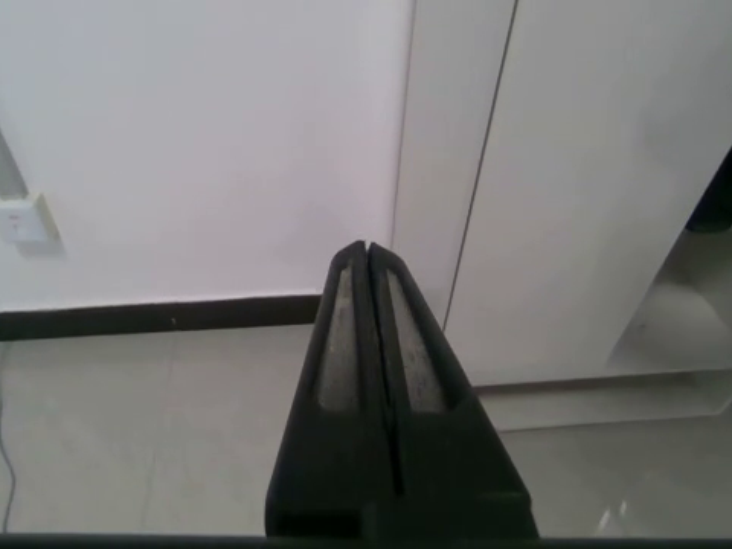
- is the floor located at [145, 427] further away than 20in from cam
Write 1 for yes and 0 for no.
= 1
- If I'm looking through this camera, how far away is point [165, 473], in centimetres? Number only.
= 59.9
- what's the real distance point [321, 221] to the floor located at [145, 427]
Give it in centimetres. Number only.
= 36.1
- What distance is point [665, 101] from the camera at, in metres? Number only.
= 0.388
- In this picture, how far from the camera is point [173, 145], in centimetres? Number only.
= 57.0
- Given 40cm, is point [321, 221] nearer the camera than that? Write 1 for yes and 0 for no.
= 0
